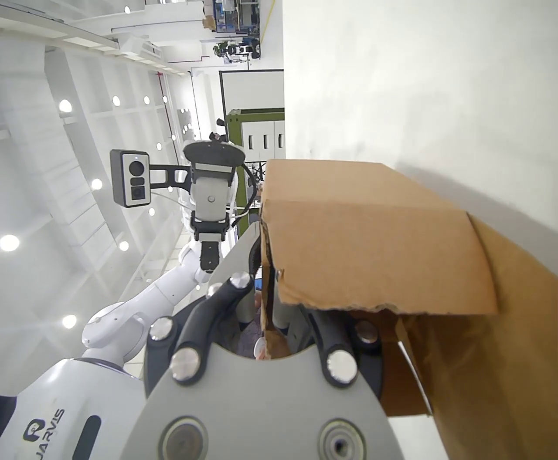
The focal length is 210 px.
How far off is the spot at x=396, y=18 from the spot at x=406, y=420? Report lengths in feet. Tell me briefly.
My estimate is 1.0 ft.
How far off is the spot at x=57, y=214 from the spot at x=251, y=13? Report lengths in feet. Tell me briefly.
My estimate is 18.5 ft.
How far off is the spot at x=177, y=31 from the spot at x=93, y=106? Report lengths in feet. Tell me briefly.
My estimate is 8.6 ft.
Range to the spot at x=93, y=106? Report lengths in feet. Tell me briefly.
Estimated at 14.1 ft.
Given the spot at x=57, y=214 and the spot at x=251, y=13, return the one farther from the camera. Tell me briefly.
My answer is the spot at x=251, y=13.
Is the spot at x=177, y=31 in front of the spot at x=396, y=18, as seen from the camera?
No.
Need to know how much deeper the spot at x=87, y=103 is than the spot at x=406, y=420. Report lengths in feet. Tell me briefly.
Estimated 13.2 ft.
